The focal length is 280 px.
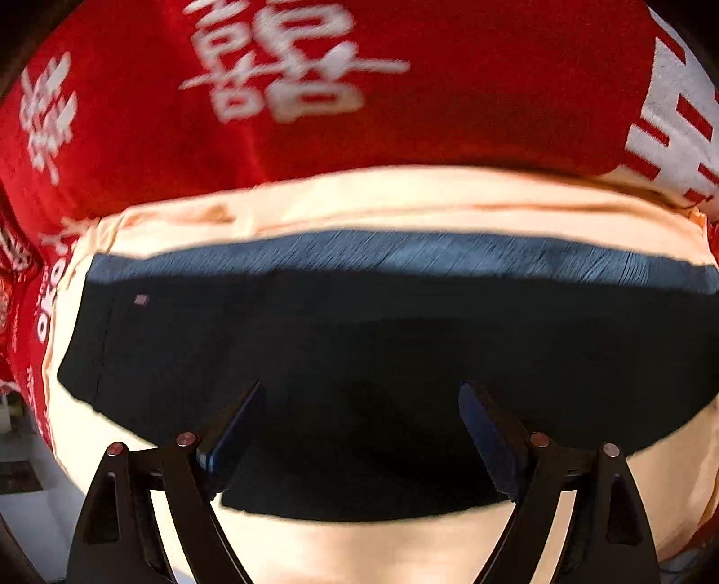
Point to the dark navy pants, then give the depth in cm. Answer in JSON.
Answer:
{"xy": [359, 351], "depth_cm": 15.4}

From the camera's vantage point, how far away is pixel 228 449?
74mm

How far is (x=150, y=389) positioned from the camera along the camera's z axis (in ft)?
0.540

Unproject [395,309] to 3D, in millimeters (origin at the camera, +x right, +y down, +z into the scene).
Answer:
(20, 2, 161)

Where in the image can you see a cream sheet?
[359, 552]

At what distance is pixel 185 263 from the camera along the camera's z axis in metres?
0.204

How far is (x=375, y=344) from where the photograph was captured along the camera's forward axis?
6.07 inches

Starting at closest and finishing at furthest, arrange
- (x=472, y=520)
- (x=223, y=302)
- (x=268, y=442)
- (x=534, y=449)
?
(x=534, y=449)
(x=472, y=520)
(x=268, y=442)
(x=223, y=302)

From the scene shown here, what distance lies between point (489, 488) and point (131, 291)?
327 millimetres

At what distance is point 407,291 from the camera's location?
0.537 feet

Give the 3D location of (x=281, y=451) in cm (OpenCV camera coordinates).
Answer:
(-4.5, 8.3, 13.7)

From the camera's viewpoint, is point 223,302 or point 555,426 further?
point 223,302

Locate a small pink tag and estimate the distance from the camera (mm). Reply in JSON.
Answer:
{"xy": [141, 299], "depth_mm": 200}

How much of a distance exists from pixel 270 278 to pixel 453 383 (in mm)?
136

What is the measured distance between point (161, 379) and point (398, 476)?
18.1 cm

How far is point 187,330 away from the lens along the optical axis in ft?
0.594

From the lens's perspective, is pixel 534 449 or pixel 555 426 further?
pixel 555 426

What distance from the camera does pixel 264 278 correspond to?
0.611ft

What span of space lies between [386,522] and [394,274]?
0.145 m

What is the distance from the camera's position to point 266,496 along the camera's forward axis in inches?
5.06
